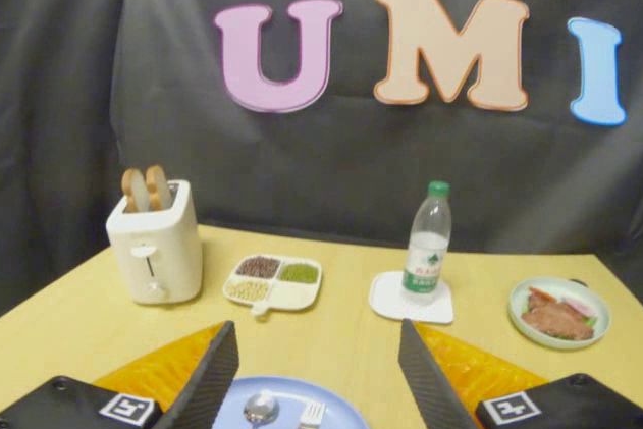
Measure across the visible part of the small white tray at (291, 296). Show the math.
Physical span: about 16.6 cm
Edge pixels: (223, 285), (320, 285)
Span in the image = 320 - 223 = 97 px
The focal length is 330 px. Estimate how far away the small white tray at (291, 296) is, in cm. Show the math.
Distance = focal length * physical span / span in the image = 330 * 16.6 / 97 = 56.5 cm
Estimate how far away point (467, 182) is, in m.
0.698
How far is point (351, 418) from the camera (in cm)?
28.0
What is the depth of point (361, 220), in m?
0.782
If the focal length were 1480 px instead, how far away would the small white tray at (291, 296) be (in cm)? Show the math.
Distance = focal length * physical span / span in the image = 1480 * 16.6 / 97 = 253.3 cm
